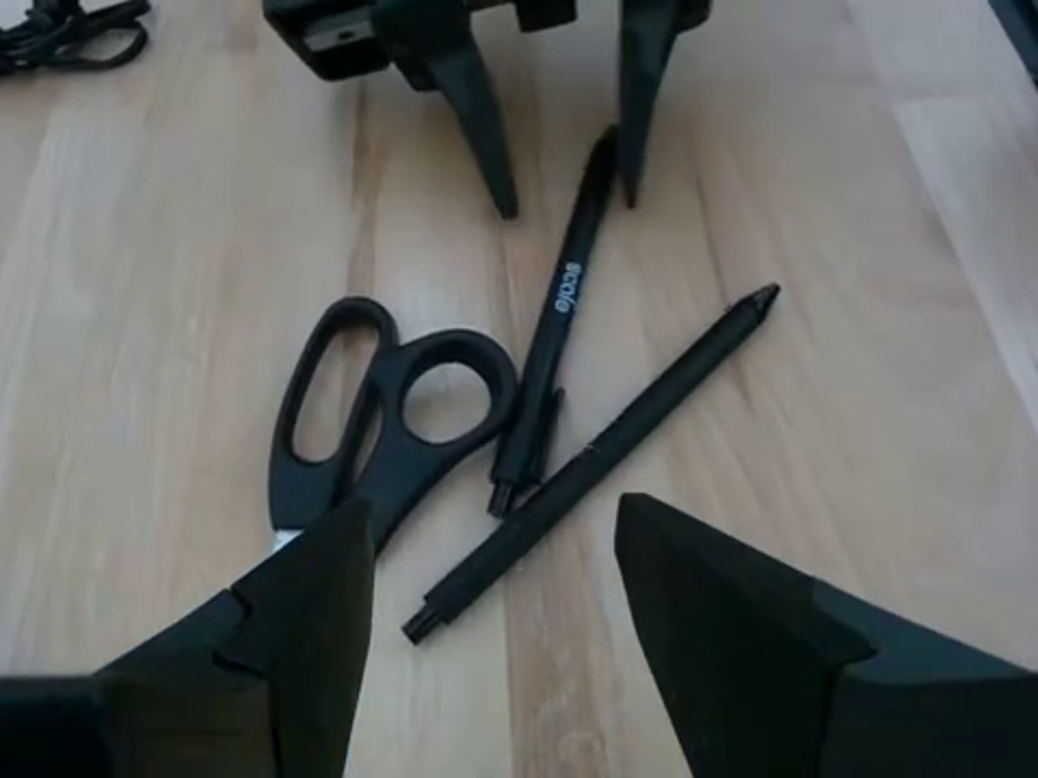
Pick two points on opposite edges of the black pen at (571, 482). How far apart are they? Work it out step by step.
True size: about 14.6 cm
Edges: (408, 637), (778, 288)
Apparent size = sqrt((778 - 408)^2 + (637 - 288)^2) = 509 px
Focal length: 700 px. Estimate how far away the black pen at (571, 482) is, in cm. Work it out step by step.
Depth = focal length * true size / apparent size = 700 * 14.6 / 509 = 20.1 cm
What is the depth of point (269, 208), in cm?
26.2
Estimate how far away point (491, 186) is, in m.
0.235
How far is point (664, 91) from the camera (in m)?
0.255
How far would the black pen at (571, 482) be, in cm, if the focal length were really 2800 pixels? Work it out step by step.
Depth = focal length * true size / apparent size = 2800 * 14.6 / 509 = 80.3 cm
